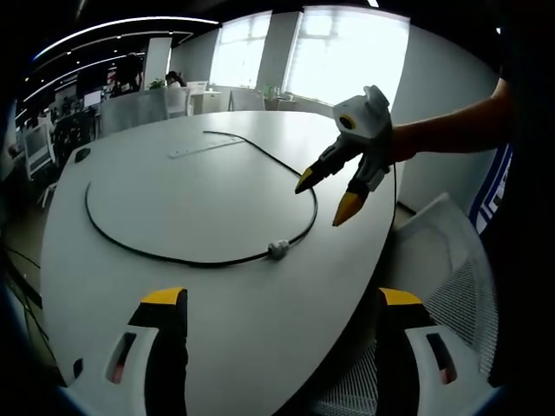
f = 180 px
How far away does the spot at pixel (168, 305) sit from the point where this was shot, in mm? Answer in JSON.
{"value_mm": 73}
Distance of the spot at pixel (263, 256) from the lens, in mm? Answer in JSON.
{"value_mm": 266}
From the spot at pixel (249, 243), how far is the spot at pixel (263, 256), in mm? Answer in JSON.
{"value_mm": 36}
